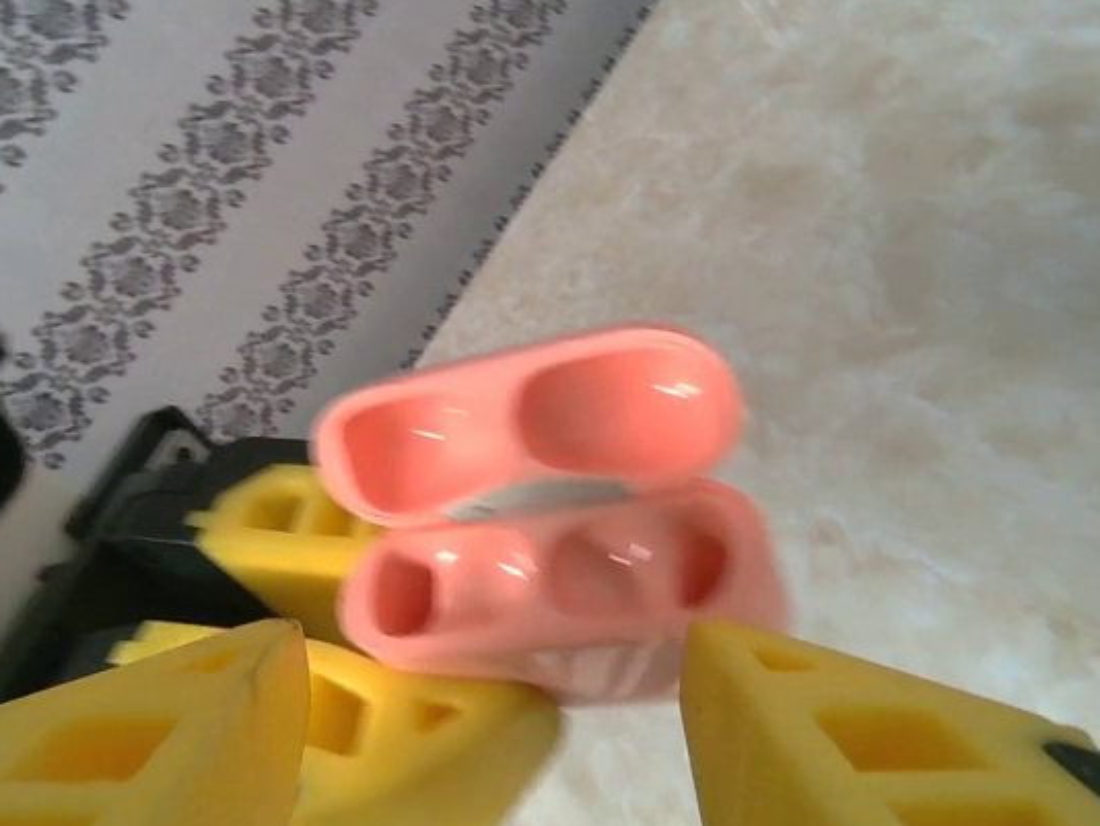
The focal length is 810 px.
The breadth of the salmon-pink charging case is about 56 mm.
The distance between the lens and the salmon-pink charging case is 102 mm.
